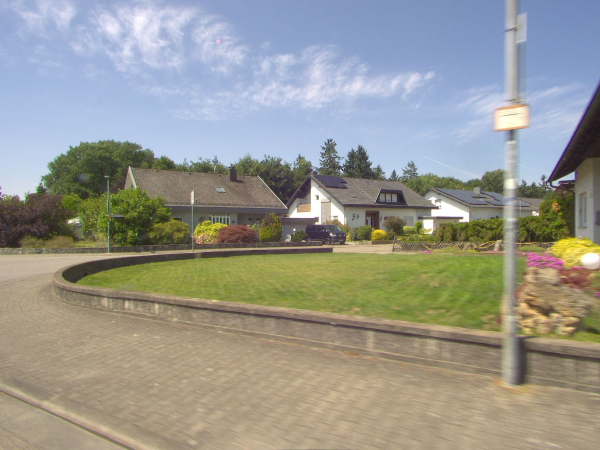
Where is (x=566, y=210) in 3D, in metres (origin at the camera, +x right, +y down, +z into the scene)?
(14.54, -0.78, 19.66)

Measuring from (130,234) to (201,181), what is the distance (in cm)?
1204

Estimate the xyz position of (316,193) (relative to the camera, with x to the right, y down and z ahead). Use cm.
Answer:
(213, -394, 4818)

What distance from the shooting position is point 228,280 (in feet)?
33.3

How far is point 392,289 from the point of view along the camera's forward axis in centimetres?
775

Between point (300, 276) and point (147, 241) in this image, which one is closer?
point (300, 276)

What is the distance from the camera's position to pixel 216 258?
18.3 metres

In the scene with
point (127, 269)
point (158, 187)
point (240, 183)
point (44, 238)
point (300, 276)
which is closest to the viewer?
point (300, 276)

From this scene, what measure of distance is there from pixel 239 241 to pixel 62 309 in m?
23.2

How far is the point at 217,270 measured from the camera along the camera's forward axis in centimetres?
1269

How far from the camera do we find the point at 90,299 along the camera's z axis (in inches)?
271

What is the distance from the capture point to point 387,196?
4707 centimetres

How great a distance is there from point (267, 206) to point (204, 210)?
6.57m

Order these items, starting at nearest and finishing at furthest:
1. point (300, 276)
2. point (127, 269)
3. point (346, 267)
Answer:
point (300, 276), point (346, 267), point (127, 269)

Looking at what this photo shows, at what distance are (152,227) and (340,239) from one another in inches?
643

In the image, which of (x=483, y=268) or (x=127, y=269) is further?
(x=127, y=269)

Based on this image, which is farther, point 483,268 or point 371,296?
point 483,268

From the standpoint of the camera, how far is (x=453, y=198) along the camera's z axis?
5420 cm

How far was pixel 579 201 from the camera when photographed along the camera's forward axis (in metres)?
15.6

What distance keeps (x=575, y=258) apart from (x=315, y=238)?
29.3 meters

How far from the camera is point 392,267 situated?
11.4m

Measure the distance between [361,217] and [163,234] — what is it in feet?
79.8

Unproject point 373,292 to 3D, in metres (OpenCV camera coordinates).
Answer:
(1.55, 1.36, 7.66)
